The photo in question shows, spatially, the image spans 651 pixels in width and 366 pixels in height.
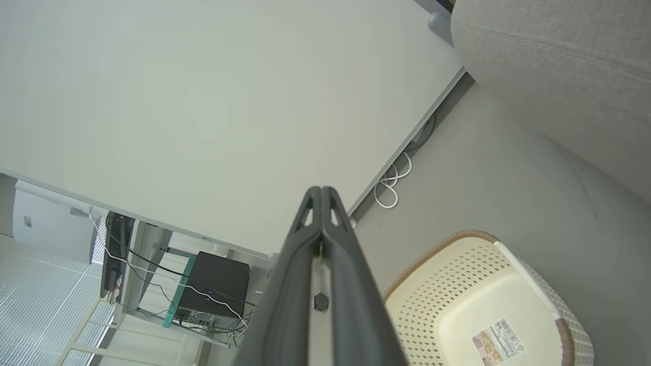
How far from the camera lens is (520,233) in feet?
1.546

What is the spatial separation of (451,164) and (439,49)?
1.018 ft

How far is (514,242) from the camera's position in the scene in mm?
473

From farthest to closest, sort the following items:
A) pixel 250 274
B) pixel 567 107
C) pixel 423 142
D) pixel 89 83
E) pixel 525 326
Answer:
pixel 250 274, pixel 423 142, pixel 89 83, pixel 525 326, pixel 567 107

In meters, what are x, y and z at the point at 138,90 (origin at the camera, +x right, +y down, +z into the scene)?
(-0.482, -0.235, 0.630)

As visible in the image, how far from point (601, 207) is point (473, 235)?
0.214 meters

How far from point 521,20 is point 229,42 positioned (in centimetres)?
58.3

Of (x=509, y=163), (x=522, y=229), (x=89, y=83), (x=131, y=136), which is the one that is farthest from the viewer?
(x=131, y=136)

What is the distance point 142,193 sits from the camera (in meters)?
0.805

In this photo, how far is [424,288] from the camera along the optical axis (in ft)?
1.628

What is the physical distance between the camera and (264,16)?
0.571 meters

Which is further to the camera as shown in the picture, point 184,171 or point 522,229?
point 184,171

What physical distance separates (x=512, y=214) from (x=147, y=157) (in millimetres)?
956

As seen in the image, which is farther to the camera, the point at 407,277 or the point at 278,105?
the point at 278,105

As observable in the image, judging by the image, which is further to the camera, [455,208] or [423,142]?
[423,142]

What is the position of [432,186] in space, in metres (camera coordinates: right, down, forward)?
(0.315, 0.016, 0.721)

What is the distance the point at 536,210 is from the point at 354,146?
0.477 metres

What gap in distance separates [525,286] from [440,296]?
0.152m

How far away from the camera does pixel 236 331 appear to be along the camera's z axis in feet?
6.059

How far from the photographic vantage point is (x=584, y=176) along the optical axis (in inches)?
16.17

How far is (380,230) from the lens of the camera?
85.2 cm

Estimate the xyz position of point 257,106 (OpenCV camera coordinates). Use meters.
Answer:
(-0.184, -0.206, 0.685)

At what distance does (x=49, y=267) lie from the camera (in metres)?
2.188
